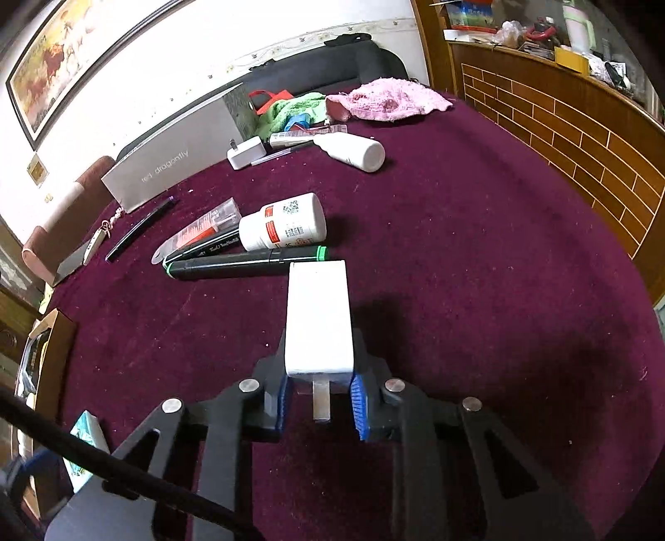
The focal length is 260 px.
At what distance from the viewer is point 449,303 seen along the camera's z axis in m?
0.121

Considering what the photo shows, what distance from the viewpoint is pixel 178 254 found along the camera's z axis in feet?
0.665

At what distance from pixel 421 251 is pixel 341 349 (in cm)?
9.2

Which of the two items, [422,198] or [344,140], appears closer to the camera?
[422,198]

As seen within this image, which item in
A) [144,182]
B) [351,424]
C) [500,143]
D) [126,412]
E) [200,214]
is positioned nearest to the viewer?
[351,424]

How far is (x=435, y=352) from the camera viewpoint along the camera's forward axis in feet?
0.358

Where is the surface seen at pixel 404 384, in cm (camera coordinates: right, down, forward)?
(2.8, 3.6, 7.5)

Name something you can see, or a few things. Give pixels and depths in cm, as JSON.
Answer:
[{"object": "white charger plug", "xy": [318, 319], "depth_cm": 9.2}, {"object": "white pill bottle", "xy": [284, 222], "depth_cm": 15.8}, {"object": "grey box", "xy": [167, 166], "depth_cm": 33.4}, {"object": "plastic packet", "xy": [199, 229], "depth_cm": 21.7}]

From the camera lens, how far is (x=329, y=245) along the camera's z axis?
0.173 m

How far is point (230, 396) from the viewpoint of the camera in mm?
69

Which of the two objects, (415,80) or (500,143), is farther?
(415,80)

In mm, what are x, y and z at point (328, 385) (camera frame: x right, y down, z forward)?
(3, 40, 86)

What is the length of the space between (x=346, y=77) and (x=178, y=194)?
3.846 feet

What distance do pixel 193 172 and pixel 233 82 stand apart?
1.145 m

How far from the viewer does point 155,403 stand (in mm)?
132

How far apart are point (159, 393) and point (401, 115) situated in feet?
1.189

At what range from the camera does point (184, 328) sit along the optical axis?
0.166 m

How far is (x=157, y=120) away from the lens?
1187mm
